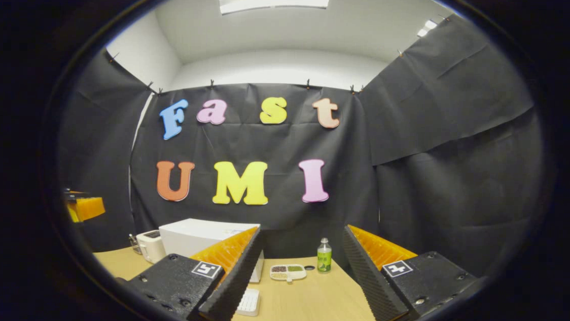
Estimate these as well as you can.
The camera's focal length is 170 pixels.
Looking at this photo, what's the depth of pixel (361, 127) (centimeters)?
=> 111.8cm
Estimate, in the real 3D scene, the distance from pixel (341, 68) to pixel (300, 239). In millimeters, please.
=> 1940mm
